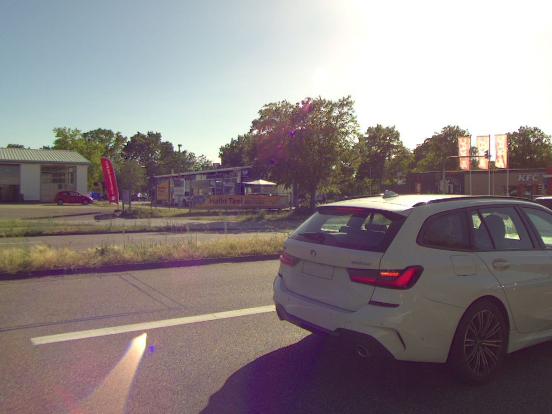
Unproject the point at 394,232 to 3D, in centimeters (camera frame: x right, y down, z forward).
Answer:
(90, 19, 357)

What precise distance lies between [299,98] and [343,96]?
121 inches

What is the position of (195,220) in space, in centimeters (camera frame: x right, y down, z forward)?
(-469, 74, 2650)

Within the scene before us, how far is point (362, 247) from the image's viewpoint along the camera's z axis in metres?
3.51

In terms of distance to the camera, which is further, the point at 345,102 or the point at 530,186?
the point at 530,186

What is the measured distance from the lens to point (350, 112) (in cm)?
3301

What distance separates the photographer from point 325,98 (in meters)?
33.3

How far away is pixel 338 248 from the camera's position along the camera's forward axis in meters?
3.63

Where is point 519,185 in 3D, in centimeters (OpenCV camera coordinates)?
(3869, -345, 7547)

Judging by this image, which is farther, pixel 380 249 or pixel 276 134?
pixel 276 134

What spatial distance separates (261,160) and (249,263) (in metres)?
22.2

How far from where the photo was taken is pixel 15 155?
4972 centimetres

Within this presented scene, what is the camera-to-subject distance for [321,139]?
35.9 metres

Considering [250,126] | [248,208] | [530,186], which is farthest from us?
[530,186]

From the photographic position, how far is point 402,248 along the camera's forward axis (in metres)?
3.54

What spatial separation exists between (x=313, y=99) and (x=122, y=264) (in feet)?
84.5

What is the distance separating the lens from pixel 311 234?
3935mm

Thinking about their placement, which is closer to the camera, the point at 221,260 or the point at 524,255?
the point at 524,255

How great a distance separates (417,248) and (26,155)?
55.1m

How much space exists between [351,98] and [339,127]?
220 centimetres

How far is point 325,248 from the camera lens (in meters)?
3.70

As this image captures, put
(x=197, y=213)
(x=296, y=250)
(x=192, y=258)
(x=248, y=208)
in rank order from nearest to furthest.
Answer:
1. (x=296, y=250)
2. (x=192, y=258)
3. (x=197, y=213)
4. (x=248, y=208)

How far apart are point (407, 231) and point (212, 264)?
5852 millimetres
